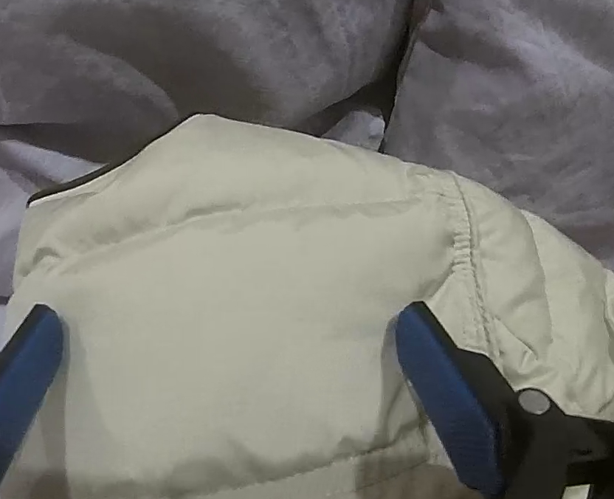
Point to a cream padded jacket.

(270,299)

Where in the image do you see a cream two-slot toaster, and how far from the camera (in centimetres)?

cream two-slot toaster not found

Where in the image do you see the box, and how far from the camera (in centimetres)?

box not found

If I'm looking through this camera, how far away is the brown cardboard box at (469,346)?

not found

